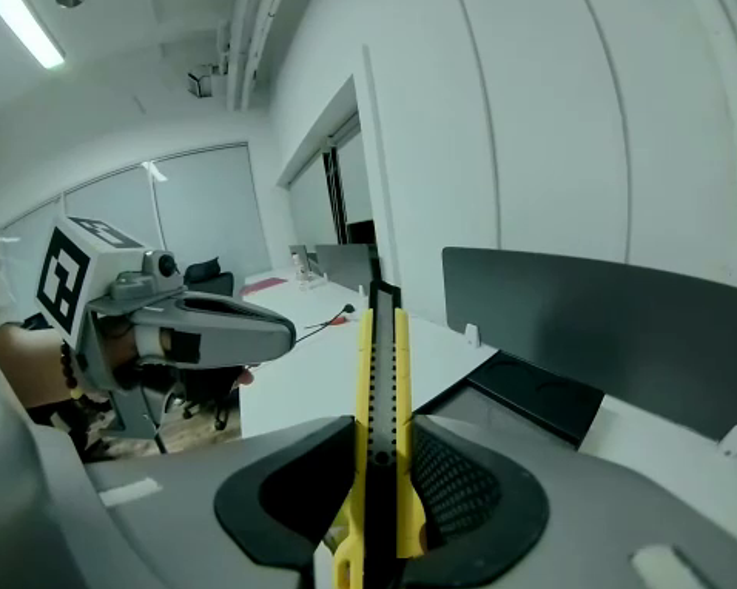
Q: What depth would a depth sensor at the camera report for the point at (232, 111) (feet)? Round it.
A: 7 feet
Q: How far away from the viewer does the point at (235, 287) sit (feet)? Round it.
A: 9 feet
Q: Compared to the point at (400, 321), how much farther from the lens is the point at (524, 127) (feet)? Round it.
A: 1 foot
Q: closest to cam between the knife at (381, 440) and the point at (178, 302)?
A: The knife at (381, 440)
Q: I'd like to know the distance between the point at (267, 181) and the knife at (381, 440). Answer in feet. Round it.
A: 11 feet
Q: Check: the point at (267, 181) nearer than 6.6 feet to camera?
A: No
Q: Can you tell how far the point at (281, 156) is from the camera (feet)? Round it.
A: 8 feet
